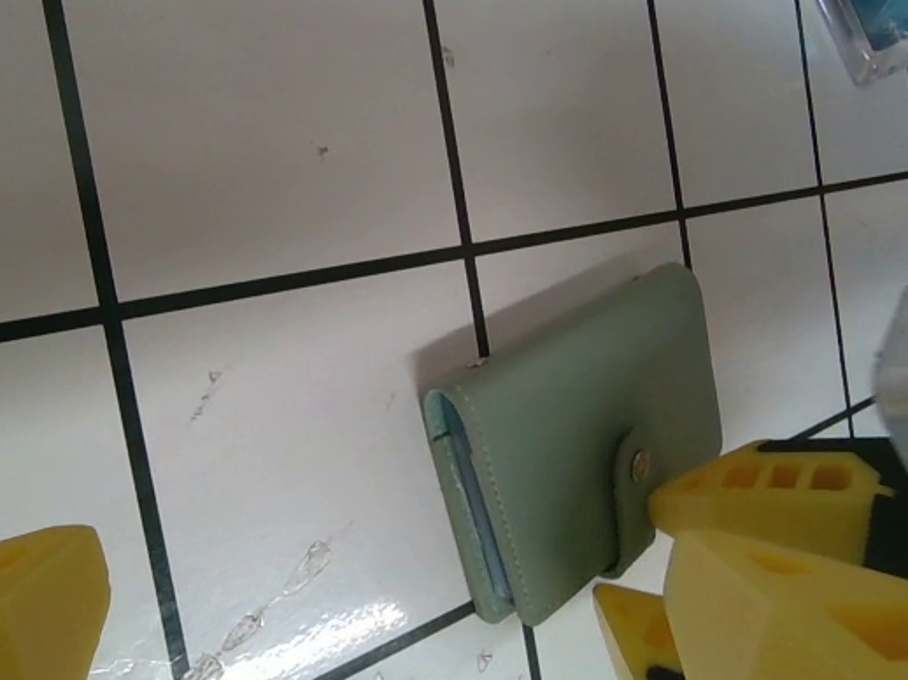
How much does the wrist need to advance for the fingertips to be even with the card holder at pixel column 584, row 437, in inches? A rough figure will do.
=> 4 in.
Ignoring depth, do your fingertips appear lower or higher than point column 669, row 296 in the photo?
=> Lower.
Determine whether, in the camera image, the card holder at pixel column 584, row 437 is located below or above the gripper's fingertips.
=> Above.
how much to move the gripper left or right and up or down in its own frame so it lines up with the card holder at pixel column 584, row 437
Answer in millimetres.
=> Right by 58 mm; down by 51 mm.
